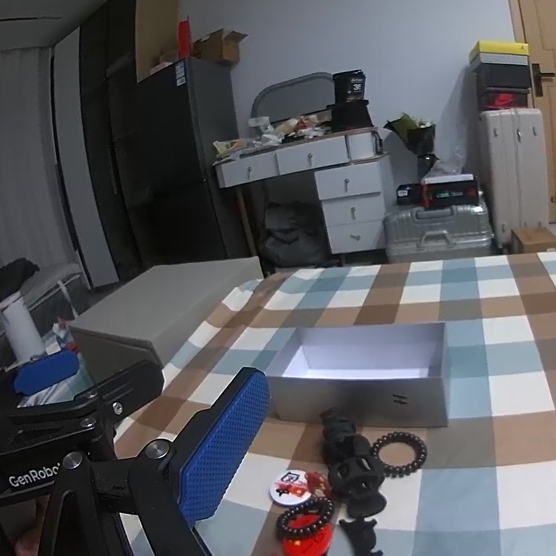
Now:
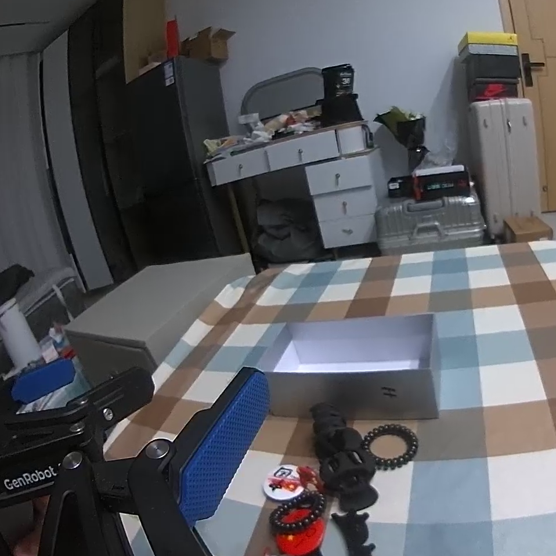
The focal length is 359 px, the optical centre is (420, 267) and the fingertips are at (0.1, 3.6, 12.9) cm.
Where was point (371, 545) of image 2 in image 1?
[378, 551]
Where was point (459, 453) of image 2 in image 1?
[468, 462]
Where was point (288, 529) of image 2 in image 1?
[295, 534]
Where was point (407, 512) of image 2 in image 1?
[415, 520]
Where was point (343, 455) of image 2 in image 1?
[352, 462]
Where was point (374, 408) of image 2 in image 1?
[383, 416]
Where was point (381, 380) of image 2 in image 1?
[391, 387]
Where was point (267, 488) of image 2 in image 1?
[274, 493]
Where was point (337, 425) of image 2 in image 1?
[347, 431]
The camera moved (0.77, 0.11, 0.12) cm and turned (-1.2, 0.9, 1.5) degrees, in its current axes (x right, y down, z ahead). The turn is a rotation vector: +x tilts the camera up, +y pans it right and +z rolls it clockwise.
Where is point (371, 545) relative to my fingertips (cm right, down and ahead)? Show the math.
Match in image 1: (378, 551)
Lens distortion: too large to triangulate
Depth ≈ 20.2 cm
Right of the camera ≈ -3.6 cm
Down from the camera ≈ 20.3 cm
Offset = (right, down, depth) - fingertips = (-3.6, 20.3, 20.2) - (0.1, 3.6, 12.9) = (-3.7, 16.7, 7.3) cm
Would closing now pinch that exact spot? no
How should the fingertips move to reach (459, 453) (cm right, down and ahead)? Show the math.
Match in image 1: (468, 462)
Lens distortion: too large to triangulate
Depth ≈ 28.4 cm
Right of the camera ≈ 3.4 cm
Down from the camera ≈ 16.4 cm
Offset = (right, down, depth) - fingertips = (3.4, 16.4, 28.4) - (0.1, 3.6, 12.9) = (3.3, 12.8, 15.5) cm
Would closing now pinch that exact spot? no
